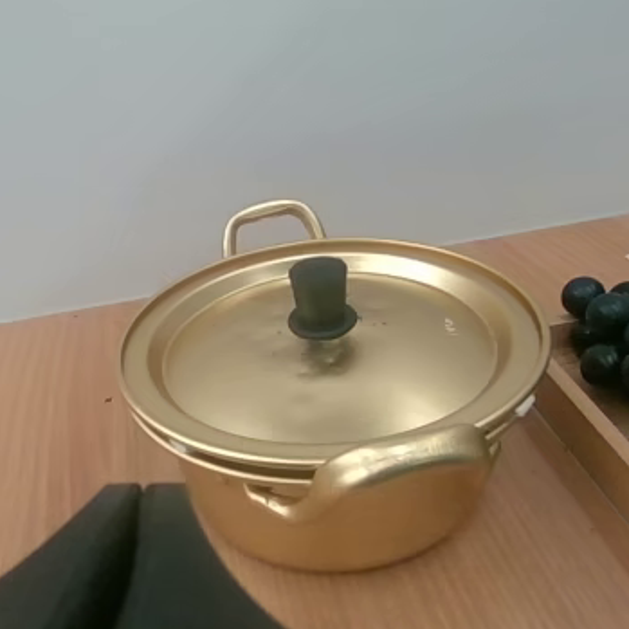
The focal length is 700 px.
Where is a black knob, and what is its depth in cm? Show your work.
Pixel: (319, 318)
Edge pixels: (322, 256), (322, 339)
Apparent size = 339 - 256 = 83 px
Real size ≈ 3.3 cm
Distance = focal length · real size / apparent size = 700 · 3.3 / 83 = 27.8 cm
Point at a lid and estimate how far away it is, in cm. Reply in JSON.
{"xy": [276, 359], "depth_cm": 27.1}
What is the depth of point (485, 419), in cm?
22.4
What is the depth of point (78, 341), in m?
0.46
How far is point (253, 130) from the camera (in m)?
0.44
